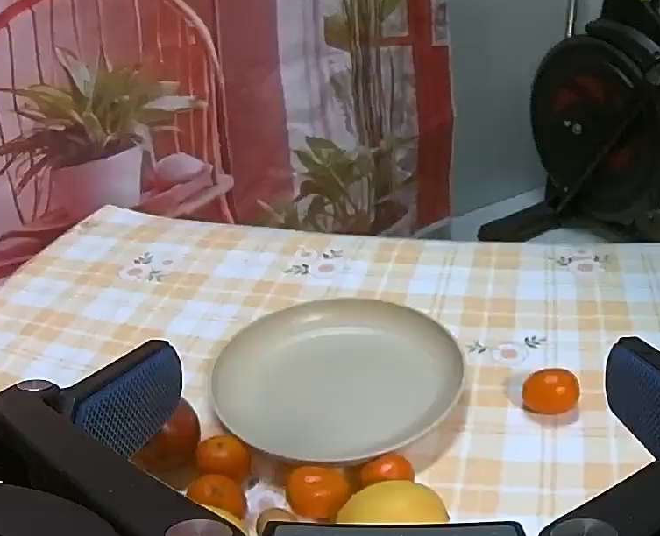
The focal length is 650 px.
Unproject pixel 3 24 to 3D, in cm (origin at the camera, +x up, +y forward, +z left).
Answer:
(29.2, 71.5, 42.2)

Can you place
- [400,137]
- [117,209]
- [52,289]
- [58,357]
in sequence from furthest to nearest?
1. [400,137]
2. [117,209]
3. [52,289]
4. [58,357]

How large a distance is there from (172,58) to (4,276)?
39.3cm

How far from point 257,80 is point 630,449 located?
30.87 inches

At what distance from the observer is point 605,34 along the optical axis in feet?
4.430

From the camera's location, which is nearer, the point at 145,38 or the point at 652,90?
the point at 145,38

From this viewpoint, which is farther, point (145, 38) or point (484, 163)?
point (484, 163)

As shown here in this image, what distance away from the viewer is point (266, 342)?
0.554 m

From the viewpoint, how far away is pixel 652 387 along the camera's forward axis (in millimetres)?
106

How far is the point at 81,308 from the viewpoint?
0.651 m

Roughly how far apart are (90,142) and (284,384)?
519mm

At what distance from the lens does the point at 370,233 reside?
49.05 inches

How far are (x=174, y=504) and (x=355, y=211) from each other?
1.151m

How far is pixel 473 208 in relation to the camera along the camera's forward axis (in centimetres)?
180.8

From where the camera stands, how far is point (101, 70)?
0.826 metres

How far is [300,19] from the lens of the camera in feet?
3.256

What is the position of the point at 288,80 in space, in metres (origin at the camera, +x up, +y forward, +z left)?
(0.301, 1.029, 0.069)

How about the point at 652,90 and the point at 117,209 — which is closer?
the point at 117,209

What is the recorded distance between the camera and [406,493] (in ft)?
1.169

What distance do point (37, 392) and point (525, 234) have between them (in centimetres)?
166.8

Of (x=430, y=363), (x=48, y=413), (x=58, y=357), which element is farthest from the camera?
(x=58, y=357)

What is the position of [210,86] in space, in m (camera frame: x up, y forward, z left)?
(0.267, 0.943, 0.181)

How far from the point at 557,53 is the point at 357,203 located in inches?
28.50
